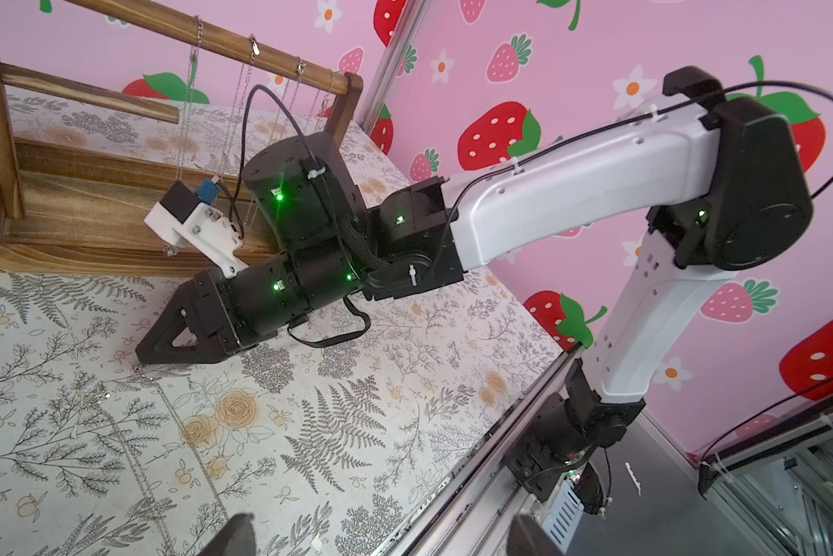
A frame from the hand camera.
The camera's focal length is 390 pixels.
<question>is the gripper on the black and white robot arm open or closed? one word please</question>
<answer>closed</answer>
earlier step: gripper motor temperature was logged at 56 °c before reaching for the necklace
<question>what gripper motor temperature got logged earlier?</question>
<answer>56 °c</answer>
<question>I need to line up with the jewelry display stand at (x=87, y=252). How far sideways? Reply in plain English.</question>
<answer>For the jewelry display stand at (x=87, y=252): 30.1 cm to the left.</answer>
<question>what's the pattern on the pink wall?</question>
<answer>strawberries and white flowers</answer>
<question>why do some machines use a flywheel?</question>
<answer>a flywheel stores rotational energy and helps keep the machine's speed steady.</answer>
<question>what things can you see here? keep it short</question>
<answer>robot arm, wooden rack, chain necklaces, patterned tabletop, pink wall</answer>
